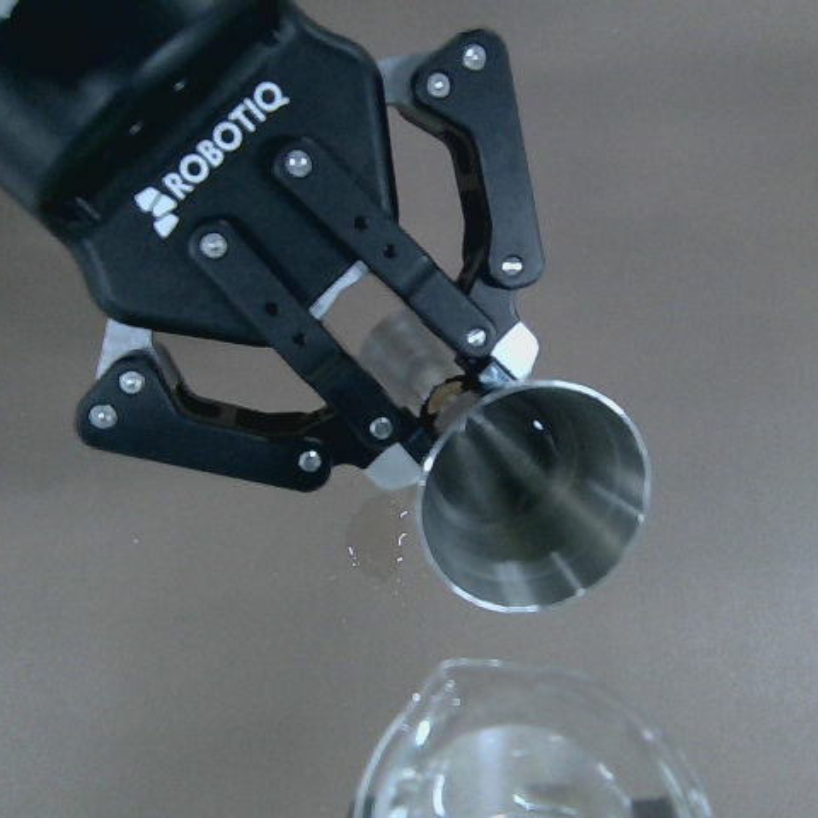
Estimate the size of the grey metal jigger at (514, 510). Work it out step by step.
Actual size ≈ 4.8 cm
Edge pixels: (441, 572), (626, 418)
Size in pixels = √((626 - 441)² + (572 - 418)²) = 241 px
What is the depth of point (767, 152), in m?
0.432
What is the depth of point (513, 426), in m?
0.180
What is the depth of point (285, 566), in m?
0.380
